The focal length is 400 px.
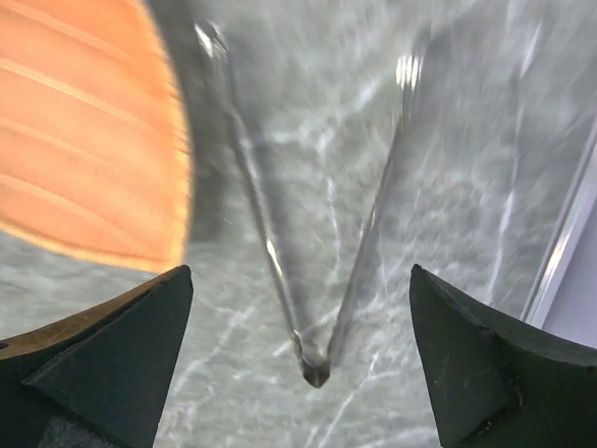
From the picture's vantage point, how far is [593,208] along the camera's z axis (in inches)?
11.17

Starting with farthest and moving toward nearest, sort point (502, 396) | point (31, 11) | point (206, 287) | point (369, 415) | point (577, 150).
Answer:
1. point (369, 415)
2. point (206, 287)
3. point (577, 150)
4. point (31, 11)
5. point (502, 396)

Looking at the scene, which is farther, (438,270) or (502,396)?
(438,270)

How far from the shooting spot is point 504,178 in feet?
0.919

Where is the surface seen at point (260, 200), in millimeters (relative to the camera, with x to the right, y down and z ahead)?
(-28, -18, 299)

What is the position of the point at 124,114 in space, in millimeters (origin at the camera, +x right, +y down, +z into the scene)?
(-118, -74, 275)

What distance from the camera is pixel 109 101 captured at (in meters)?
0.275

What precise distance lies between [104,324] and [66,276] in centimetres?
28.2

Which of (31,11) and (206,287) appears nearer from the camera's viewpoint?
(31,11)

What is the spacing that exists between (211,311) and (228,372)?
6.2 centimetres

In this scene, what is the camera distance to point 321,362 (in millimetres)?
341

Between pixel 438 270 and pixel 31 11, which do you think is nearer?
pixel 31 11

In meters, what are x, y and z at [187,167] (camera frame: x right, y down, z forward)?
(-0.071, -0.036, 0.259)

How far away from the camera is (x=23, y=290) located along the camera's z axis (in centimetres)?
34.1

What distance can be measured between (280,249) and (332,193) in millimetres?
60

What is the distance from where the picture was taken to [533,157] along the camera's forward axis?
0.898 feet

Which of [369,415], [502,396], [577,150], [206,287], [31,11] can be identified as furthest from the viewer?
[369,415]

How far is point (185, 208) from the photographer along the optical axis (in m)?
0.266

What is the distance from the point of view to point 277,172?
292 millimetres

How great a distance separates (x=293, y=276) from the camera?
1.040ft

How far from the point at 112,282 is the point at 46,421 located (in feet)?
0.925

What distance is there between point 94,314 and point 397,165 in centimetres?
22.9

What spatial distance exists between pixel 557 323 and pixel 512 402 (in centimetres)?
30.4
